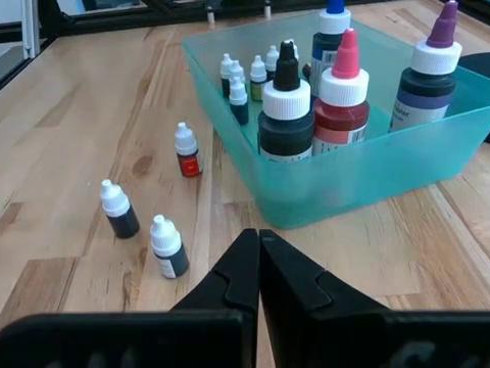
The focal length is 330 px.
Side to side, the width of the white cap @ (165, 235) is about 18 mm.
